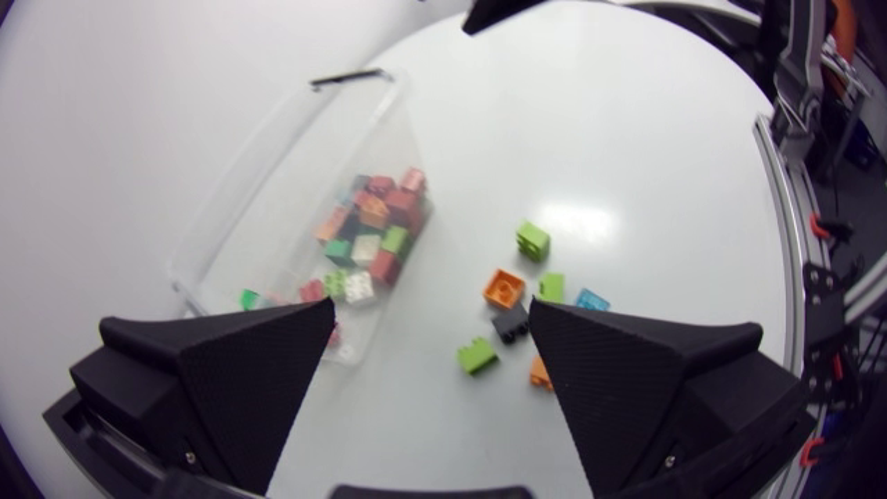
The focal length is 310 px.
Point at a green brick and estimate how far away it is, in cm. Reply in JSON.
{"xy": [534, 240], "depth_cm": 30.0}
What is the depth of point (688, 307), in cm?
23.2
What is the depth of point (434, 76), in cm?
59.8
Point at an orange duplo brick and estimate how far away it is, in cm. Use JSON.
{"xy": [503, 291], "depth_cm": 30.1}
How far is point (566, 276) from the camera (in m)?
0.300
